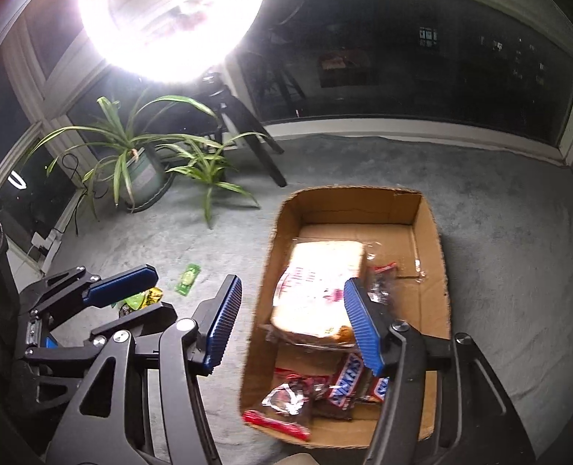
estimated depth of the potted plant @ x=140, y=175 (m)	0.384
measured depth of pixel x=126, y=112 (m)	0.327
camera-to-open cardboard box @ x=347, y=204 distance (m)	0.269
less depth (pixel x=159, y=200 vs pixel x=247, y=300)	pixel x=247, y=300
true distance the open cardboard box @ x=347, y=204 to the potted plant @ x=140, y=175 (m)	0.397
pixel x=308, y=60 vs pixel x=277, y=318 depth delta (m)	0.123
